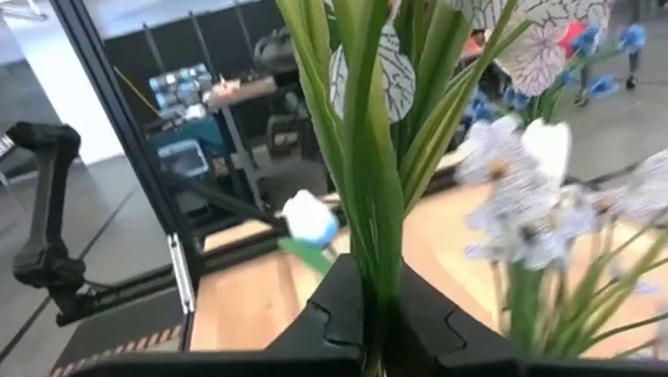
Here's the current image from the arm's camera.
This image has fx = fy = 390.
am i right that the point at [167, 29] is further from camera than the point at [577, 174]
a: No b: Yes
b
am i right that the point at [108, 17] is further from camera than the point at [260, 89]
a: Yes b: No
a
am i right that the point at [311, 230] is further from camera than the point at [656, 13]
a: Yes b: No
b
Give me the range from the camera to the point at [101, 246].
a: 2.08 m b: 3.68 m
b
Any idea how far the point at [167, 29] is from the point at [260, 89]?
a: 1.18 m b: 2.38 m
b
